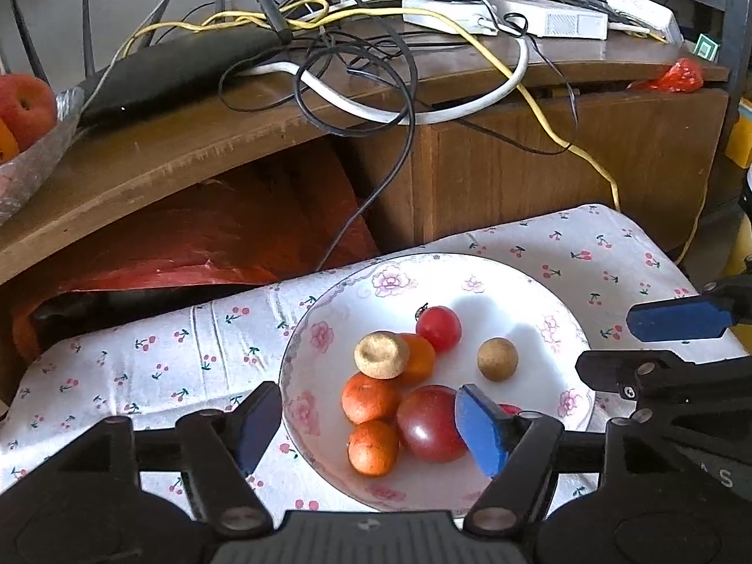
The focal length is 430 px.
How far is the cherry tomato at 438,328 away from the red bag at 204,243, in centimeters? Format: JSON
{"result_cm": 19.0}

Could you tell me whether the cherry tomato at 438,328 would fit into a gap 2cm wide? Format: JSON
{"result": false}

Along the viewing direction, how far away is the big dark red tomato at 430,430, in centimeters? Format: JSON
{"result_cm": 19.8}

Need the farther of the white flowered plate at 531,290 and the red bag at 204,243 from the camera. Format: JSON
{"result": "red bag"}

